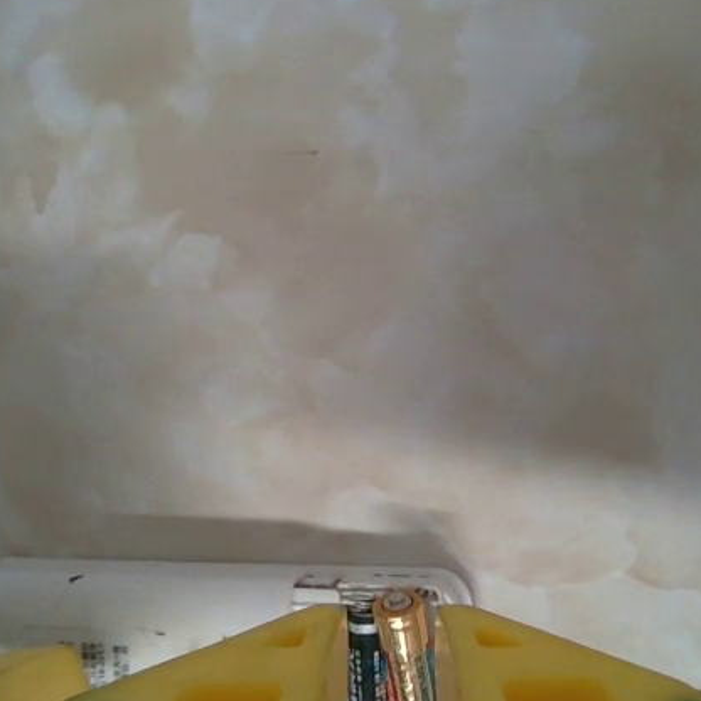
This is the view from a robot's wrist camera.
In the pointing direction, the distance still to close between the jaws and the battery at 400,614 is 2.9 cm.
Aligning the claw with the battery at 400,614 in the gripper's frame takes 0.2 cm to the right and 2.4 cm down.
